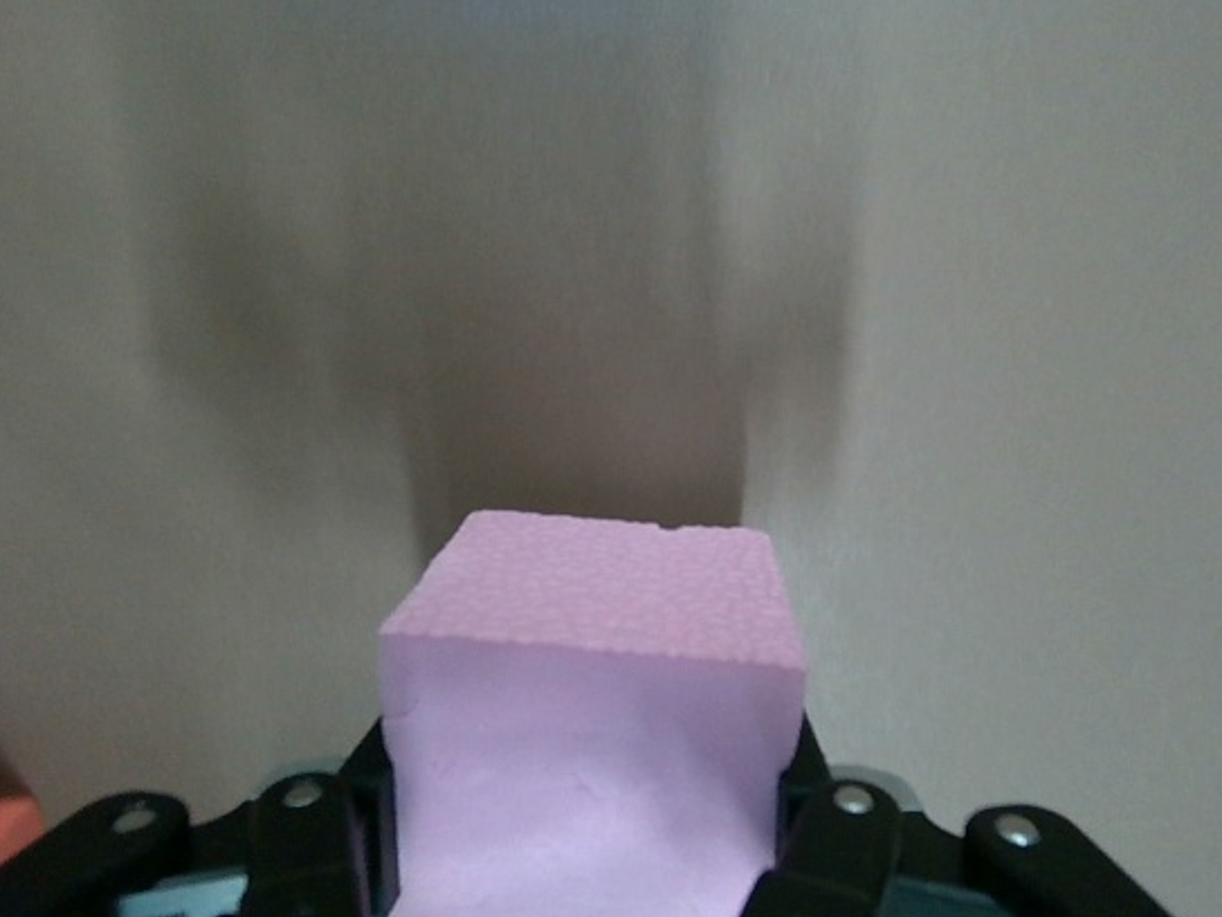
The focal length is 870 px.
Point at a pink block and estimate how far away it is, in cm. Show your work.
Pixel: (591, 677)
Edge pixels: (387, 729), (798, 729)
Span in pixels = 798 - 387 = 411 px
Physical span: about 5.9 cm
Depth = focal length * physical span / span in pixels = 870 * 5.9 / 411 = 12.5 cm
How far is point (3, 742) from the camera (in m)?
0.203
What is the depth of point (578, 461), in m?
0.190
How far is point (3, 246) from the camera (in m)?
0.176
